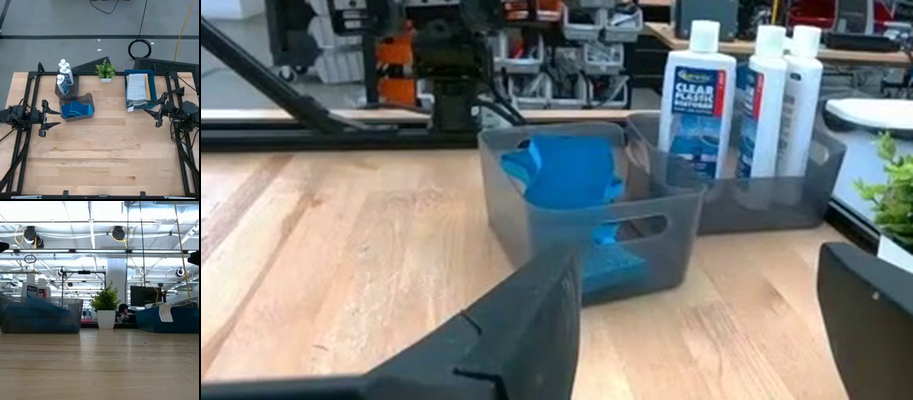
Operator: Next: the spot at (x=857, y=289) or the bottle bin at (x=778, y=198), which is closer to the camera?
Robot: the spot at (x=857, y=289)
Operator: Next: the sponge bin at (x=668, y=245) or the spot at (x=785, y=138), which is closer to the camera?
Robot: the sponge bin at (x=668, y=245)
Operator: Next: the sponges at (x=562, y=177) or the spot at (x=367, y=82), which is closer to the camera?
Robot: the sponges at (x=562, y=177)
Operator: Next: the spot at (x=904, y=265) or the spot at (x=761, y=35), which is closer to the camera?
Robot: the spot at (x=904, y=265)
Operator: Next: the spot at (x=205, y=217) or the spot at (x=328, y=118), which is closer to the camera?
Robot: the spot at (x=205, y=217)
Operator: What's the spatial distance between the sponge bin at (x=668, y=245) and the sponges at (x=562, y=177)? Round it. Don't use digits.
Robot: ten centimetres
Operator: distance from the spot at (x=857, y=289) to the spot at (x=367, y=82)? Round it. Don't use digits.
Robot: two hundred ninety-two centimetres
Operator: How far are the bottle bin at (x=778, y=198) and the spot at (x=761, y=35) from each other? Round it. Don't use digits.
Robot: sixteen centimetres
